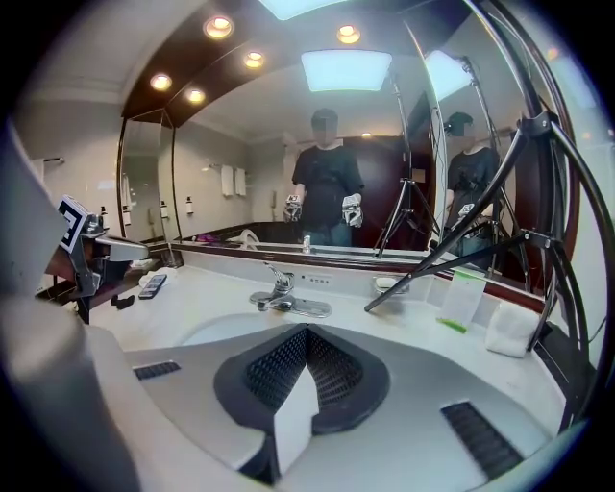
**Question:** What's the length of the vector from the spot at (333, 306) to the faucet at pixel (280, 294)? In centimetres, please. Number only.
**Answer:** 16.3

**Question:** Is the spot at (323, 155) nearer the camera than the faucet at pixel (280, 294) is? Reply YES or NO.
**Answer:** NO.

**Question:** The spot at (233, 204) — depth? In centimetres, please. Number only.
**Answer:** 167.6

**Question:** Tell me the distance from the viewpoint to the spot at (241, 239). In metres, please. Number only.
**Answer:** 1.640

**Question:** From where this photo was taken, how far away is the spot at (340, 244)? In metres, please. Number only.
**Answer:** 1.075

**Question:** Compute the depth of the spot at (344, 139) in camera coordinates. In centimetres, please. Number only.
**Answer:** 144.0

